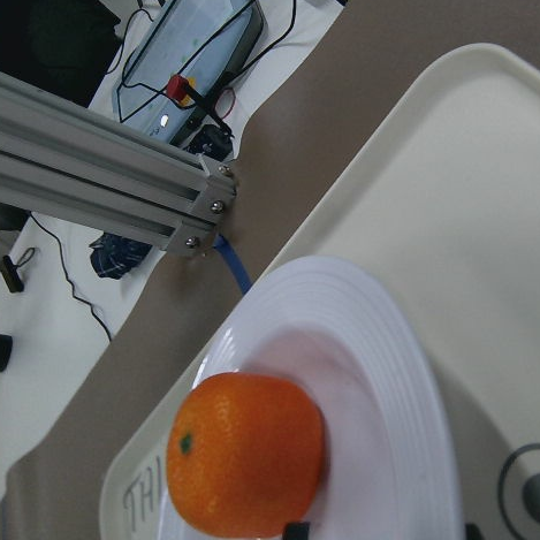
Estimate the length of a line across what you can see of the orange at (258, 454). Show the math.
Actual span ~ 6.0 cm
Edges: (167, 454), (322, 454)
Span in pixels = 322 - 167 = 155 px
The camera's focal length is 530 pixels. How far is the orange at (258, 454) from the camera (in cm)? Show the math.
Depth = focal length * actual span / span in pixels = 530 * 6.0 / 155 = 20.5 cm
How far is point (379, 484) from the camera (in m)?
0.191
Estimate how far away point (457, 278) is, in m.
0.228
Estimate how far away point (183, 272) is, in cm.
38.8
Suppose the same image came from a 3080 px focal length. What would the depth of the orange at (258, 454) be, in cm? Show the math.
Depth = focal length * actual span / span in pixels = 3080 * 6.0 / 155 = 119.2 cm
